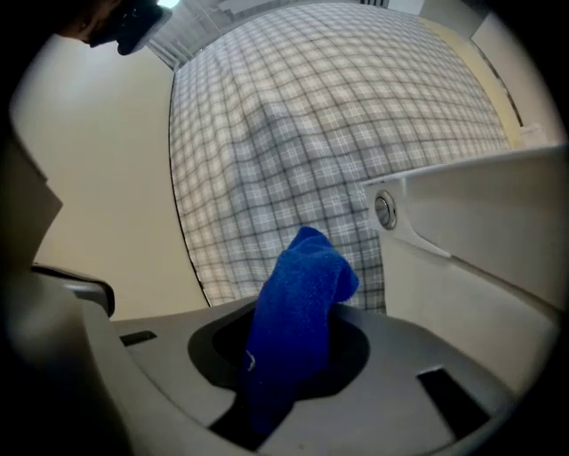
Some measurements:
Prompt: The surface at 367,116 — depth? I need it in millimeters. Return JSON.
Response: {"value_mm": 284}

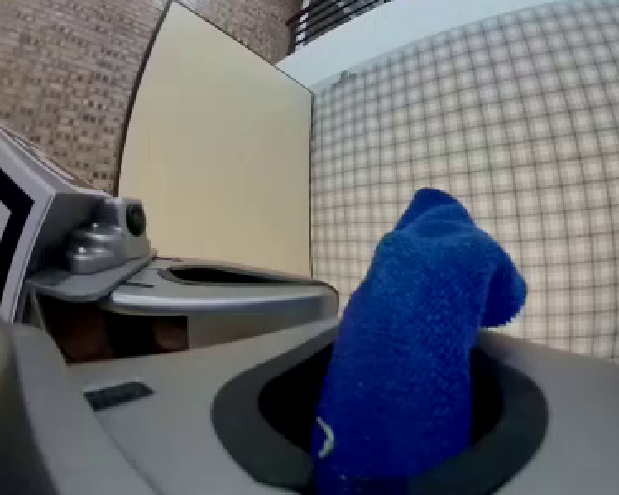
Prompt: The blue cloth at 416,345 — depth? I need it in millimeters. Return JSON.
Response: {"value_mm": 68}

